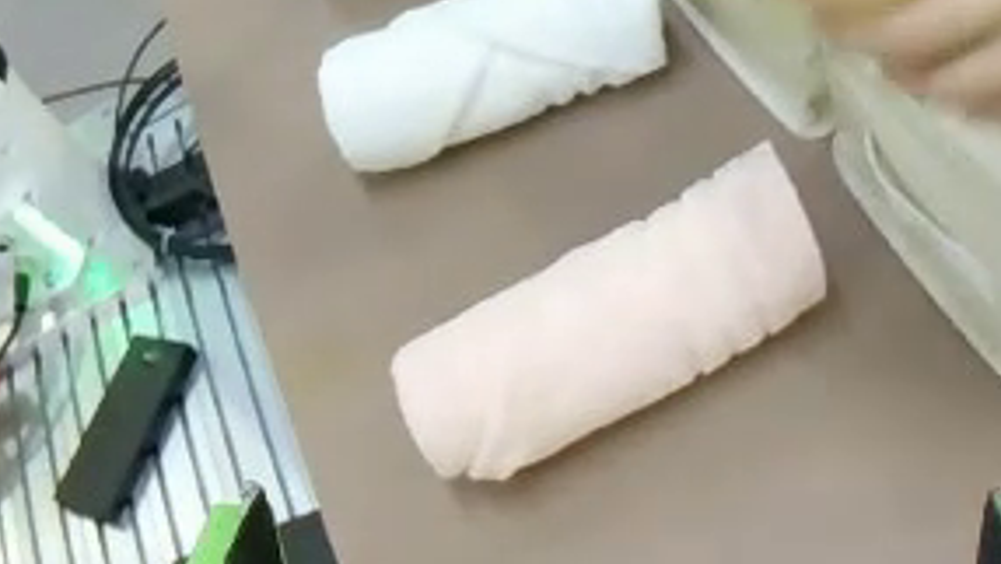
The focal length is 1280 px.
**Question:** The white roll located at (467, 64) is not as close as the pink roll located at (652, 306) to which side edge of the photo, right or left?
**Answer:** right

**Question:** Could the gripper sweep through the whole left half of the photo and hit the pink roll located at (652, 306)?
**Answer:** no

